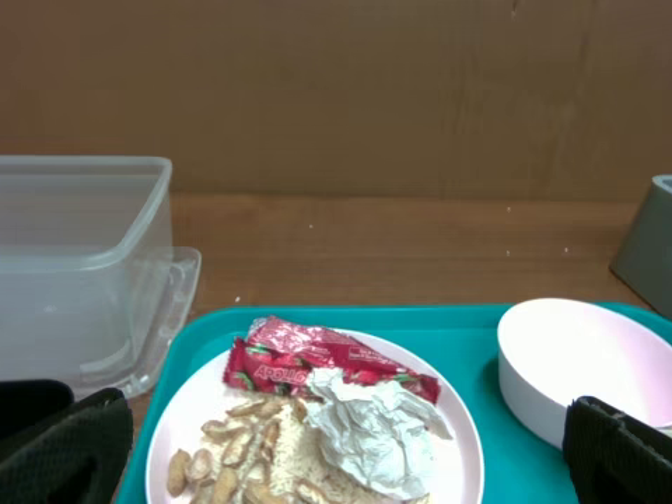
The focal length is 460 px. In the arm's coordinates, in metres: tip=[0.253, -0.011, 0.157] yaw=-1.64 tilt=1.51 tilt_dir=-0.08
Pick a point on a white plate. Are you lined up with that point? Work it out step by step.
White plate: at (203, 398)
Where the gripper would land if it went straight down: below the image
Error right in the image ~ -0.083 m
Error up in the image ~ 0.143 m
Image right, in the arm's axes = (cos(yaw), sin(yaw)) = (cos(-1.64), sin(-1.64)) = (-0.069, -0.998)
Image up, in the arm's axes = (-sin(yaw), cos(yaw)) = (0.998, -0.069)
Move = error right * image right + error up * image up = -0.083 * (-0.069, -0.998) + 0.143 * (0.998, -0.069) = (0.148, 0.073) m
Goal = tip + move = (0.253, -0.011) + (0.148, 0.073) = (0.401, 0.062) m
Length of the move = sqrt(0.148**2 + 0.073**2) = 0.165 m
Lined up (within 0.02 m)? 0.165 >= 0.02, so no
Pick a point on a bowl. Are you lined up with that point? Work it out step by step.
Bowl: at (580, 352)
Where the gripper would land if it went straight down: below the image
Error right in the image ~ 0.185 m
Error up in the image ~ 0.193 m
Image right, in the arm's axes = (cos(yaw), sin(yaw)) = (cos(-1.64), sin(-1.64)) = (-0.069, -0.998)
Image up, in the arm's axes = (-sin(yaw), cos(yaw)) = (0.998, -0.069)
Move = error right * image right + error up * image up = 0.185 * (-0.069, -0.998) + 0.193 * (0.998, -0.069) = (0.180, -0.198) m
Goal = tip + move = (0.253, -0.011) + (0.180, -0.198) = (0.433, -0.209) m
Length of the move = sqrt(0.180**2 + (-0.198)**2) = 0.268 m
Lined up (within 0.02 m)? 0.268 >= 0.02, so no
